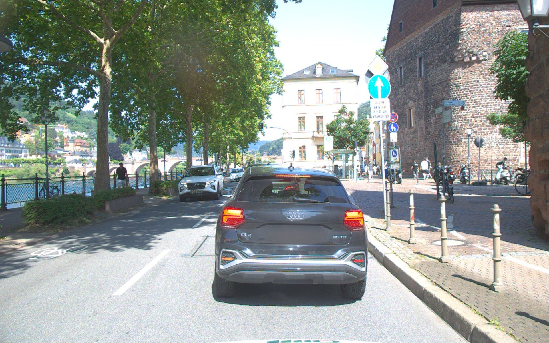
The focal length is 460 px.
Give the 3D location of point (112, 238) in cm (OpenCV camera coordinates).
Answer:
(-376, 151, 1045)

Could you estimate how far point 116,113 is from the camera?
3200 cm

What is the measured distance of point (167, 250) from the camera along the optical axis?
27.6ft

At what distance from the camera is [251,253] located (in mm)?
4882

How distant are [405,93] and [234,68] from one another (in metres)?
27.4

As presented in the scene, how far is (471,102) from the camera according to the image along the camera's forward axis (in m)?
39.1

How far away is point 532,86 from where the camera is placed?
820 cm

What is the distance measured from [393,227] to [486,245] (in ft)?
7.46

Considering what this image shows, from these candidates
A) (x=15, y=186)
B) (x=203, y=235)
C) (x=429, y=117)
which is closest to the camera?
(x=203, y=235)

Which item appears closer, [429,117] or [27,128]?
[27,128]

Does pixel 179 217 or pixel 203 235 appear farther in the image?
pixel 179 217

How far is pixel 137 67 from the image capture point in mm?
20582

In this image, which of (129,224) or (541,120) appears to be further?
(129,224)

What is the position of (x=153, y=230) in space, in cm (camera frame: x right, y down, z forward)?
(-312, 146, 1150)

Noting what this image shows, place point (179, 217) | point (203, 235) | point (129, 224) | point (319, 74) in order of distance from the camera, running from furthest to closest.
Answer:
point (319, 74)
point (179, 217)
point (129, 224)
point (203, 235)

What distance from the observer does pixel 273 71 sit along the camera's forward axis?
39484mm

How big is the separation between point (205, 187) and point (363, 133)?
26.5 m

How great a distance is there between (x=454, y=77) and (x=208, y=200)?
2761 cm

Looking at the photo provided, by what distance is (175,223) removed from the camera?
41.8 feet

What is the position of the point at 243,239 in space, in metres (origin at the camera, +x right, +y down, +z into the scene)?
(-0.38, 0.71, 4.87)

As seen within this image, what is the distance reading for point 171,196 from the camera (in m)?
26.0

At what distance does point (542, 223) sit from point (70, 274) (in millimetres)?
7720

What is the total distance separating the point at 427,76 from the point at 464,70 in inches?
219
